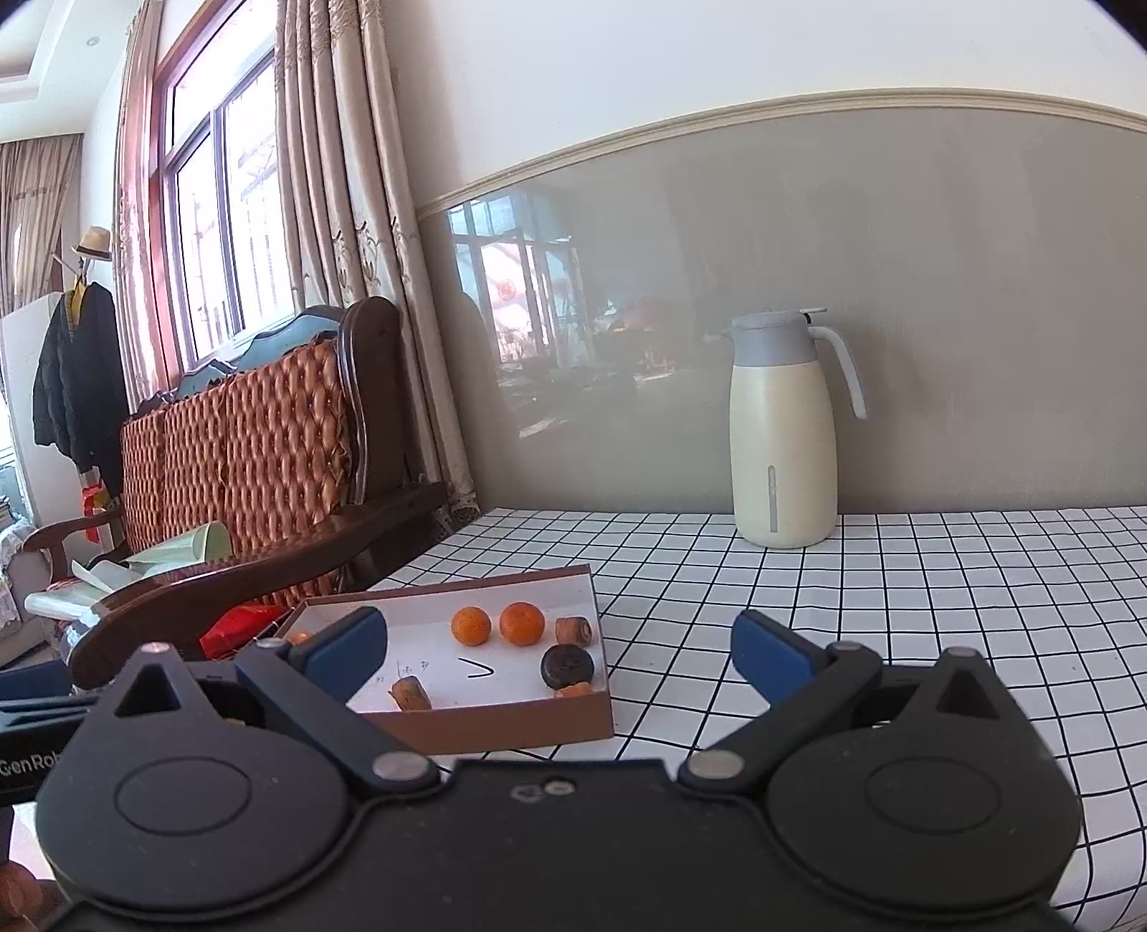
dist the larger orange @ (520, 622) to the mandarin @ (472, 622)? Measure in m. Roughly is fine.
Roughly 0.05 m in a straight line.
How much is the width of the larger orange @ (520, 622)? Measure in m. Roughly is fine.
Just about 0.04 m.
Depth estimate for the wooden armchair @ (288, 451), please. Measure in m. Roughly is fine.
Around 0.90 m.
Please compute the straight-line distance between the wooden armchair @ (288, 451) and the cream thermos jug @ (782, 438). Measure in m. Roughly is fine.
Around 0.83 m, point to point.
